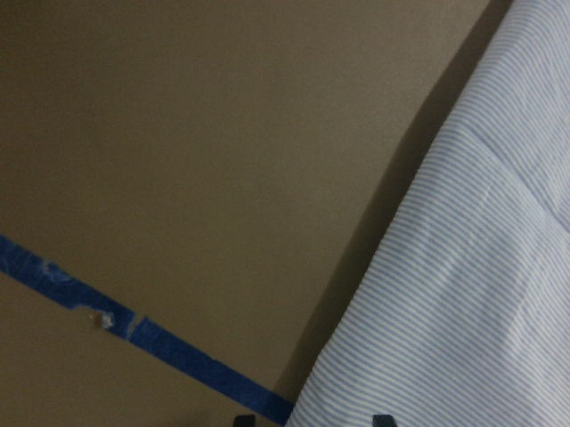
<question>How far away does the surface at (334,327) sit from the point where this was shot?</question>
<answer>17.6 cm</answer>
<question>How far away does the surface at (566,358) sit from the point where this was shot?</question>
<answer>20.5 cm</answer>
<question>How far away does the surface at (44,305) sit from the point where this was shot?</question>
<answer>13.7 cm</answer>
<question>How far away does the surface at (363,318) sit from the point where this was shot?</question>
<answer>16.9 cm</answer>
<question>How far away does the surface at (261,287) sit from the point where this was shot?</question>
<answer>16.3 cm</answer>
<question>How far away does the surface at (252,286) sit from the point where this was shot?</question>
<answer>16.1 cm</answer>
